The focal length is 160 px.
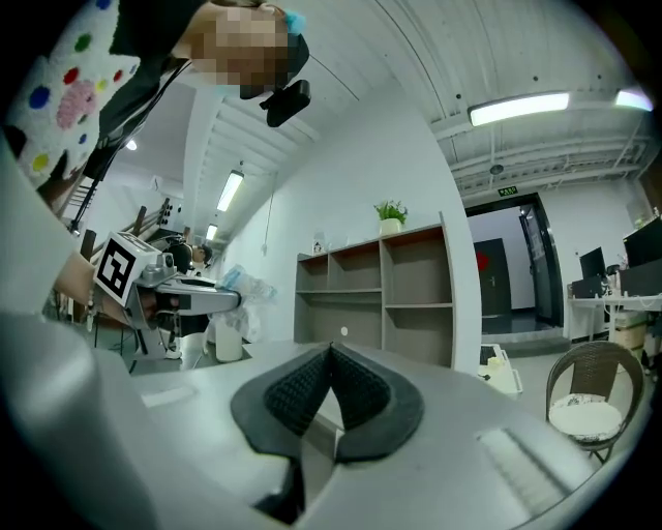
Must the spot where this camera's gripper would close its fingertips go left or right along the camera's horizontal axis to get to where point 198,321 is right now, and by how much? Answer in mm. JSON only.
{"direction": "left", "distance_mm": 181}

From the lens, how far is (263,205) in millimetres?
2132

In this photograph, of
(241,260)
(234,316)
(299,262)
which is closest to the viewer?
(234,316)

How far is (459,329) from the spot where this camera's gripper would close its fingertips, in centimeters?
62.2

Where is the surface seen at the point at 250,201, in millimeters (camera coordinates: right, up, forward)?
(-1507, 1158, 2628)

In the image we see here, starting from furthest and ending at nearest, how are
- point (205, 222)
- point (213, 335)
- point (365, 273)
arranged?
point (205, 222)
point (213, 335)
point (365, 273)

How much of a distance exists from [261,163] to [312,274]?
1898 millimetres

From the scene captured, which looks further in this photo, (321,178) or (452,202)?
(321,178)

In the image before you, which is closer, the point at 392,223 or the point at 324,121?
the point at 392,223

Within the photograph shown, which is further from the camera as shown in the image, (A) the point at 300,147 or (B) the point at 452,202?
(A) the point at 300,147

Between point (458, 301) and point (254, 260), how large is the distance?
2.087 metres

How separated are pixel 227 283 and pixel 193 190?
10.131ft

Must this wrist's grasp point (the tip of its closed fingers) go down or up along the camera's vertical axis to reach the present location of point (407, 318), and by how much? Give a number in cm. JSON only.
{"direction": "down", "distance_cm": 18.3}

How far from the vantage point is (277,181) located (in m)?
1.916

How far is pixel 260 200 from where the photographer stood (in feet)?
7.526

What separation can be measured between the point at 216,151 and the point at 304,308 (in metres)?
2.317

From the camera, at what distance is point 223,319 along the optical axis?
0.174 metres

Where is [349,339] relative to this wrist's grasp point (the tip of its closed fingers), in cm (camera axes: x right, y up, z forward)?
(10.5, -36.2, 68.9)

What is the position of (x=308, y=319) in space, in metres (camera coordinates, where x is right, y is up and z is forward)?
(-0.151, -0.383, 1.014)

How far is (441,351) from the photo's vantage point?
0.478m

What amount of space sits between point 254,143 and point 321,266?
1.845 m

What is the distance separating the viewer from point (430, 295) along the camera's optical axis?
554 millimetres

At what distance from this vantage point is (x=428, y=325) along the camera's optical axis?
1.761ft

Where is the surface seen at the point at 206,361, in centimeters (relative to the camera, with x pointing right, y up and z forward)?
(-119.3, -94.7, 110.2)

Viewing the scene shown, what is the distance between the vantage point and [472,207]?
2244 millimetres

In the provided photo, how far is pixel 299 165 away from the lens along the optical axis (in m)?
1.582

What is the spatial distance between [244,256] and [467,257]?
262.9cm
